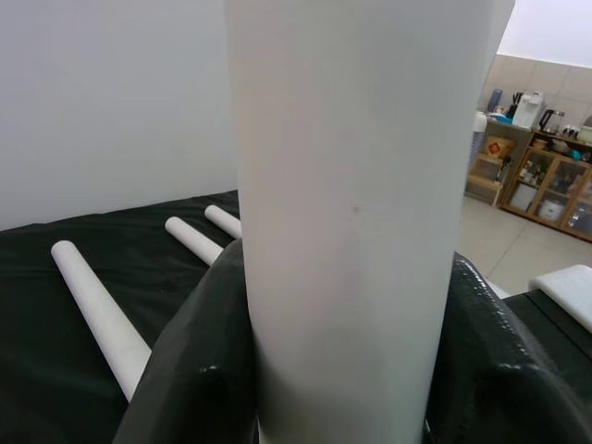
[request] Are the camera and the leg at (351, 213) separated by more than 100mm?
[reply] no
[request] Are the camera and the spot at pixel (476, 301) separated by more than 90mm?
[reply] no
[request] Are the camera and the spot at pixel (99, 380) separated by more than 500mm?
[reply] no
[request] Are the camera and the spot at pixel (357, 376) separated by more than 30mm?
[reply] yes
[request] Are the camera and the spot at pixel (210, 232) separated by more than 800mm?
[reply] no
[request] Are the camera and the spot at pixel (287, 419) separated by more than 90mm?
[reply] no
